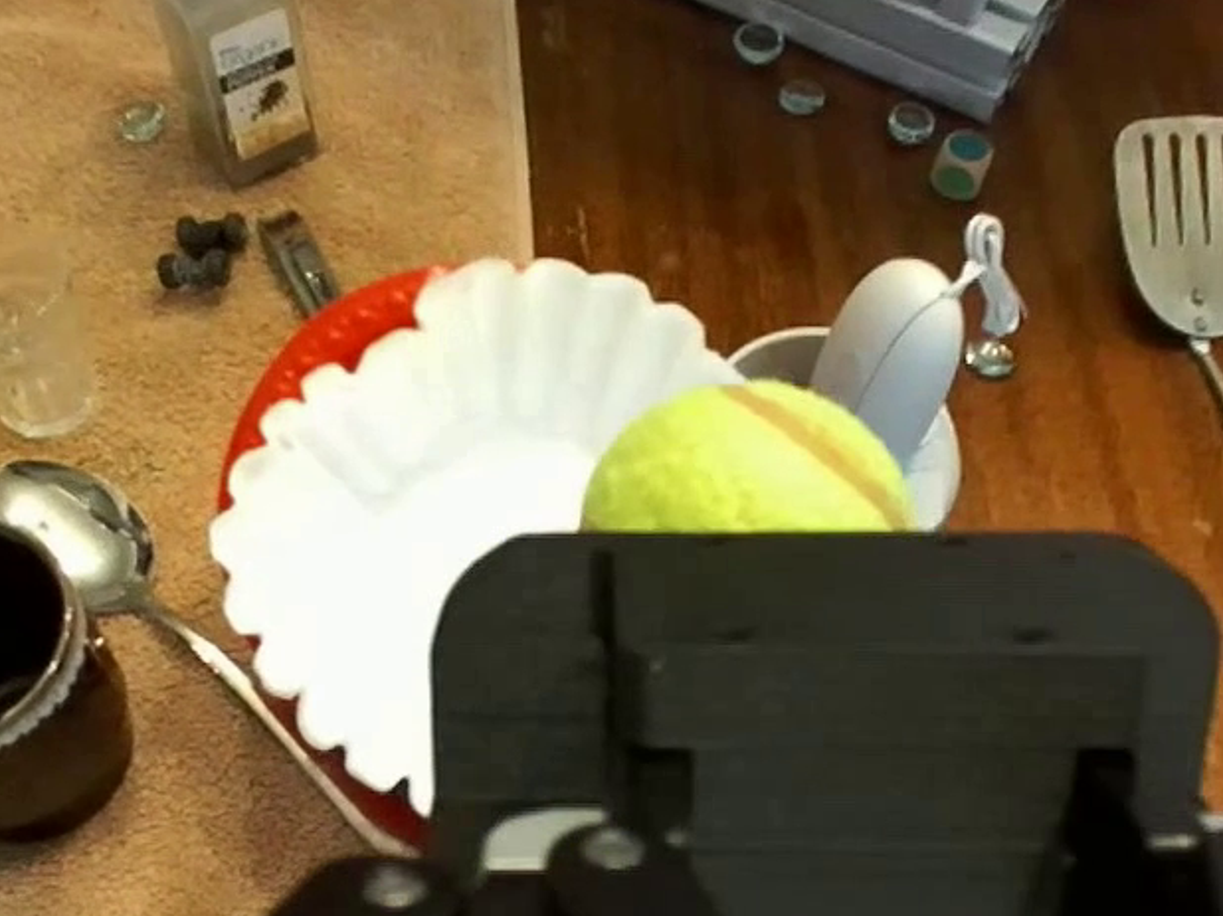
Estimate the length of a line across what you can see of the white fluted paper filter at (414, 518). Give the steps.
Real size ≈ 14.3 cm
Opposite edges: (286, 697), (592, 273)
Size in the image = √((592 − 286)² + (697 − 273)²) = 523 px
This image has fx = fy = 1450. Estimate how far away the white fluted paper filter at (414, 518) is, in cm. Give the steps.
Distance from the camera = focal length × real size ÷ size in the image = 1450 × 14.3 ÷ 523 = 39.6 cm
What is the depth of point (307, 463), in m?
0.388
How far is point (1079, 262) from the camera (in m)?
0.572
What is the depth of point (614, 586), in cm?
15.4
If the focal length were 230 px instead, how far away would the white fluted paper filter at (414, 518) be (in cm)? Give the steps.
Distance from the camera = focal length × real size ÷ size in the image = 230 × 14.3 ÷ 523 = 6.3 cm
